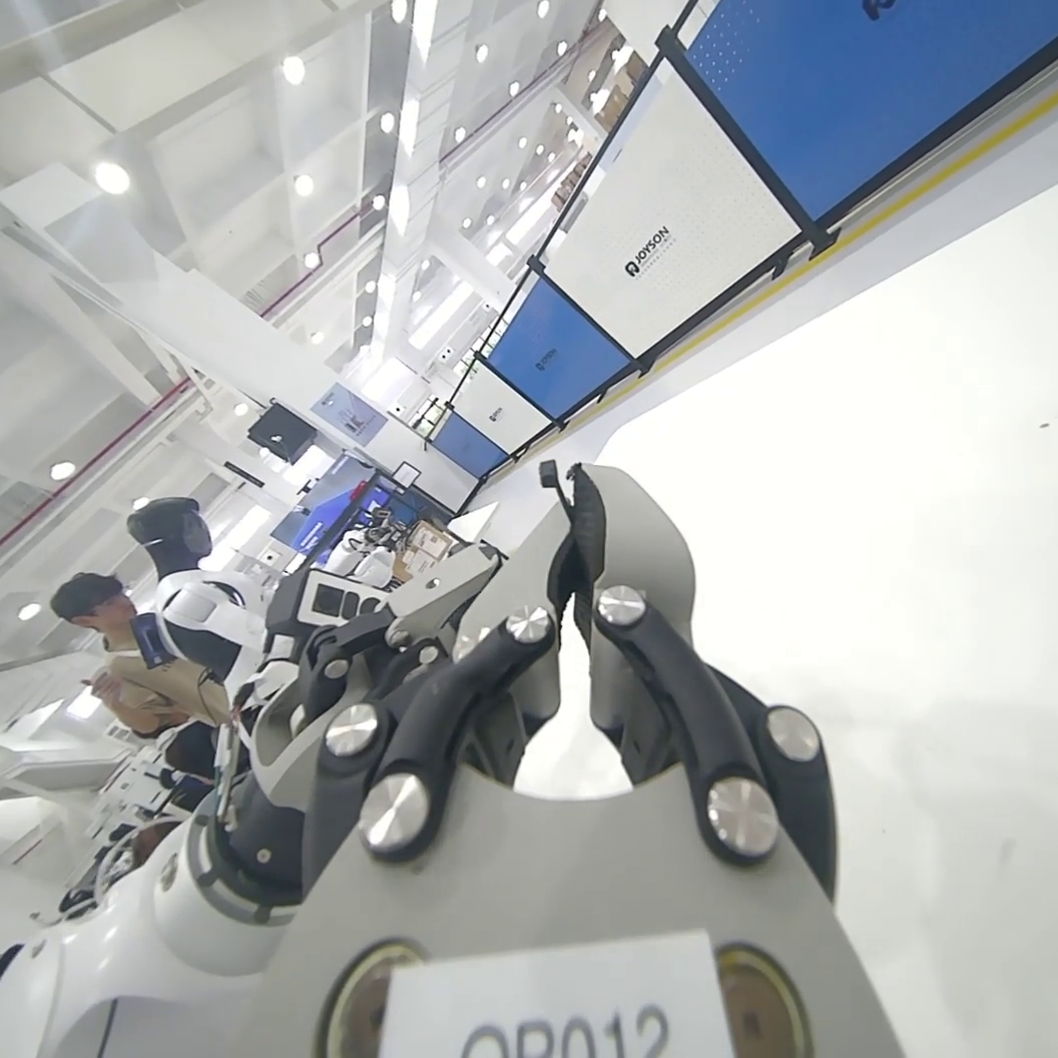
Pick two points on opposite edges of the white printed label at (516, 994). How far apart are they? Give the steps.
Actual size ≈ 3.3 cm
Opposite edges: (389, 994), (719, 994)
Size in the image = 719 − 389 = 330 px
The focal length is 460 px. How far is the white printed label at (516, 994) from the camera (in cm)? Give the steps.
Distance from the camera = focal length × actual size / size in the image = 460 × 3.3 / 330 = 4.6 cm
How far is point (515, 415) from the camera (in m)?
4.167
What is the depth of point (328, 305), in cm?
534.6
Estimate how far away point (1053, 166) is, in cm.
119.0
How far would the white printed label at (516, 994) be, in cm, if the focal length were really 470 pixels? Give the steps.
Distance from the camera = focal length × actual size / size in the image = 470 × 3.3 / 330 = 4.7 cm
